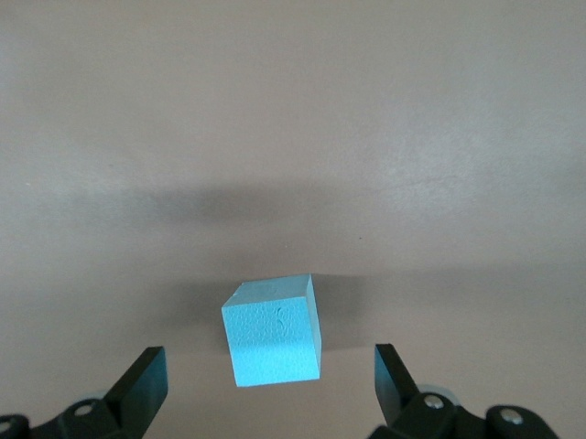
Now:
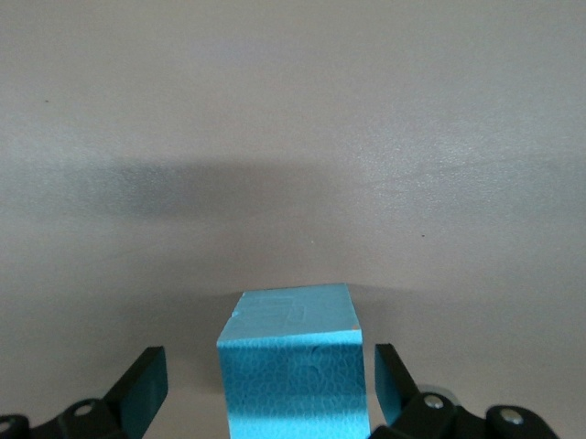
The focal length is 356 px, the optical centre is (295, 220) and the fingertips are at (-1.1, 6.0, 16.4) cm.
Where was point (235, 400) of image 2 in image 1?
[233, 342]
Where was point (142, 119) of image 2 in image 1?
[164, 160]
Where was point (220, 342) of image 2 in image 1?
[223, 307]
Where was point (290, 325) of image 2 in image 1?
[266, 297]
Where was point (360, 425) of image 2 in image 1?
[309, 354]
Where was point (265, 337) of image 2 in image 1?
[249, 303]
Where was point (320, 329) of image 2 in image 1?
[282, 297]
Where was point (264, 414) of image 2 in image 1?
[251, 350]
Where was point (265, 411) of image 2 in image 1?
[252, 348]
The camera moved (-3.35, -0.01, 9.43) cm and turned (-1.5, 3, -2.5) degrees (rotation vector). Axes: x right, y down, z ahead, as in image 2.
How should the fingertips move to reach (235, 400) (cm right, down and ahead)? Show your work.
Same point in image 1: (233, 342)
Lens distortion: small
Without the rotation = (233, 342) rotated by (1.5, -3, 2.5) degrees = (209, 330)
Parallax in y = 330 - 400 = -70 px
Pixels from centre = 330 - 220 = 110 px
Depth = (focal length * move down - pixels from centre * move ahead) / parallax = (356 * (-0.01) - 110 * 9.43) / (-70) = (-3.56 - 1037.3) / (-70) = -1040.86 / (-70) = 14.9 cm
Right of the camera = (x - centre x) * depth / focal length = (235 - 295) * 14.9 / 356 = -2.5 cm
Down from the camera = (y - centre y) * depth / focal length = (400 - 220) * 14.9 / 356 = 7.5 cm
From the fingertips = (right, down, depth) - fingertips = (-2.5, 7.5, 14.9) - (-1.1, 6.0, 16.4) = (-1.4, 1.5, -1.5) cm
Between the fingers? maybe
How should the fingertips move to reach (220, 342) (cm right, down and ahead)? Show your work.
Same point in image 1: (223, 307)
Lens distortion: small
Without the rotation = (223, 307) rotated by (1.5, -3, 2.5) degrees = (200, 295)
Parallax in y = 295 - 342 = -47 px
Pixels from centre = 295 - 220 = 75 px
Depth = (focal length * move down - pixels from centre * move ahead) / parallax = (356 * (-0.01) - 75 * 9.43) / (-47) = (-3.56 - 707.25) / (-47) = -710.81 / (-47) = 15.1 cm
Right of the camera = (x - centre x) * depth / focal length = (220 - 295) * 15.1 / 356 = -3.2 cm
Down from the camera = (y - centre y) * depth / focal length = (342 - 220) * 15.1 / 356 = 5.2 cm
From the fingertips = (right, down, depth) - fingertips = (-3.2, 5.2, 15.1) - (-1.1, 6.0, 16.4) = (-2.1, -0.8, -1.3) cm
Between the fingers? maybe
